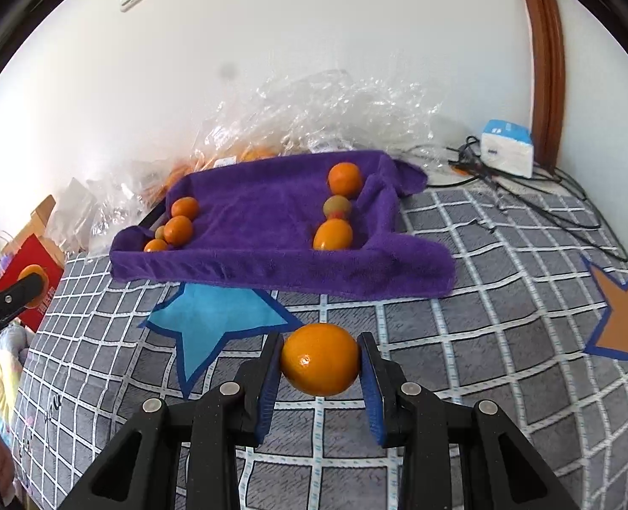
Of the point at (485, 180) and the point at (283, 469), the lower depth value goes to the point at (283, 469).
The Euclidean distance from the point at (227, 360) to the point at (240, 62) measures 0.494 m.
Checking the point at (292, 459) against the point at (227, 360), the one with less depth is the point at (292, 459).
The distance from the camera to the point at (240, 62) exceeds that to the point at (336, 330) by 0.277 m.
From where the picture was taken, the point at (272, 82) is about 0.407 m away.
